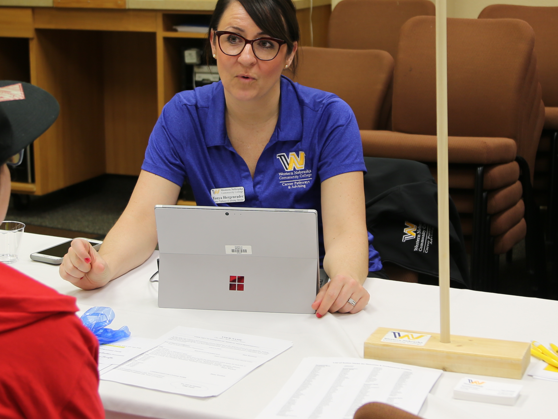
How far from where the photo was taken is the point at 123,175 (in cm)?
542

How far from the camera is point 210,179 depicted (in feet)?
6.64

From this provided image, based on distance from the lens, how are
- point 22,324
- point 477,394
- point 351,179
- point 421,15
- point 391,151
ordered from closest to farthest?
point 22,324 < point 477,394 < point 351,179 < point 391,151 < point 421,15

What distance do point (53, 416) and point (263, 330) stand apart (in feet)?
2.01

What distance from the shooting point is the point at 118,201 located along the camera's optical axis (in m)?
5.15

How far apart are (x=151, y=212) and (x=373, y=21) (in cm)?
248

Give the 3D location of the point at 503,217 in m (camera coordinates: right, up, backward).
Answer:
(0.73, -0.03, -3.04)

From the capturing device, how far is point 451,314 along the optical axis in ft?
5.32

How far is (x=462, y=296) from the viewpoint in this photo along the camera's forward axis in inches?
66.3

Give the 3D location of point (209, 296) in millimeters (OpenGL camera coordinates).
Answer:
(-123, -153, -1650)

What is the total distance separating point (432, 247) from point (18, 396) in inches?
52.1

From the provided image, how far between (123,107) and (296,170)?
11.3ft

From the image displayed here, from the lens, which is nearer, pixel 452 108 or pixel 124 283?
pixel 124 283

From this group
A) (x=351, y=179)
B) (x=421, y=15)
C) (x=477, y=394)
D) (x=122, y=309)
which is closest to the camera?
(x=477, y=394)

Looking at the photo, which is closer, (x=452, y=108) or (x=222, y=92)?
(x=222, y=92)

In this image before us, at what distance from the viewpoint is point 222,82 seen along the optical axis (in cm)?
201

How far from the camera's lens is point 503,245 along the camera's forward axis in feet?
9.99

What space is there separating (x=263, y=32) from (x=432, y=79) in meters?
1.41

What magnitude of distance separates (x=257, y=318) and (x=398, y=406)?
0.42m

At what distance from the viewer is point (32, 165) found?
15.4 feet

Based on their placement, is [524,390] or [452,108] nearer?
[524,390]

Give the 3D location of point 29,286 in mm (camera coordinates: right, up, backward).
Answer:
(-268, -82, -1000)

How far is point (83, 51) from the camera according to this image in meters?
5.03
